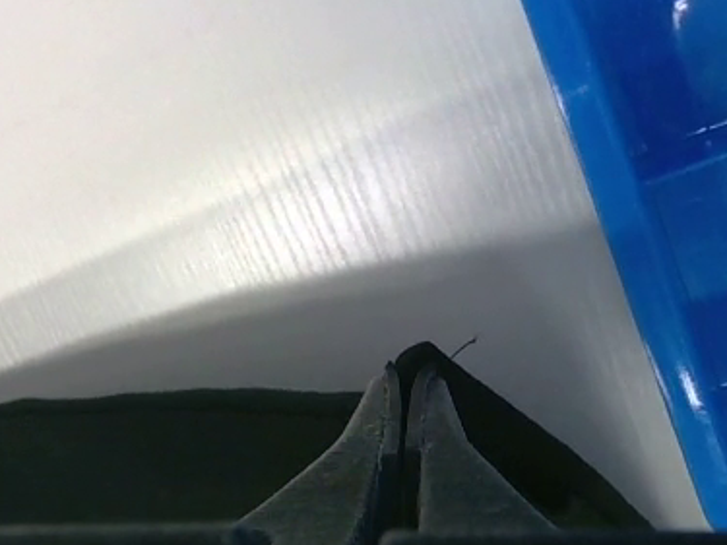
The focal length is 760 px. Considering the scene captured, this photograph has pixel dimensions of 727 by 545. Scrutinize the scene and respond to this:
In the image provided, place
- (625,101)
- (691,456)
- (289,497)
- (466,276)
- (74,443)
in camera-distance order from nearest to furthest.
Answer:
(289,497), (691,456), (625,101), (466,276), (74,443)

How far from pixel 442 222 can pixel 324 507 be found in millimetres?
187

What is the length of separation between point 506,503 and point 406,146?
7.50 inches

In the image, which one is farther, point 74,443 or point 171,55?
point 74,443

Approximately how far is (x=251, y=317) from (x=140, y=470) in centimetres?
7.2

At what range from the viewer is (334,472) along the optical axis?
3.76 inches

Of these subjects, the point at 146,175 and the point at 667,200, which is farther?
the point at 146,175

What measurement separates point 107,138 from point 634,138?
0.630 ft

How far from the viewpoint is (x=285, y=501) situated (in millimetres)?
87

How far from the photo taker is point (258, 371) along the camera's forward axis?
301mm

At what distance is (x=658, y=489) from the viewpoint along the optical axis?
260 mm

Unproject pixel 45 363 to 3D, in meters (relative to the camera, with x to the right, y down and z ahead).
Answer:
(-0.133, 0.039, 0.334)

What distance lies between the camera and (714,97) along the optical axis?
22.3cm

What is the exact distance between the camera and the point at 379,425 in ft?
0.372

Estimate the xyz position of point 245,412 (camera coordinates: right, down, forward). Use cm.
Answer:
(-4.4, 5.2, 29.0)

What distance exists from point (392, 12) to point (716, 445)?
167mm

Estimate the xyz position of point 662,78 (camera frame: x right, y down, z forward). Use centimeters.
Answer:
(9.2, -6.0, 22.7)

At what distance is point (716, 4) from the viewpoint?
0.713 ft

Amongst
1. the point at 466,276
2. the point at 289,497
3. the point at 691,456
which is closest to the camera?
the point at 289,497

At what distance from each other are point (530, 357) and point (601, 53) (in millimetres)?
105

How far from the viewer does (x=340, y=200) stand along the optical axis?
27.4cm

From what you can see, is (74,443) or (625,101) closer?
(625,101)

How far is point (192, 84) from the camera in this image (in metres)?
0.281
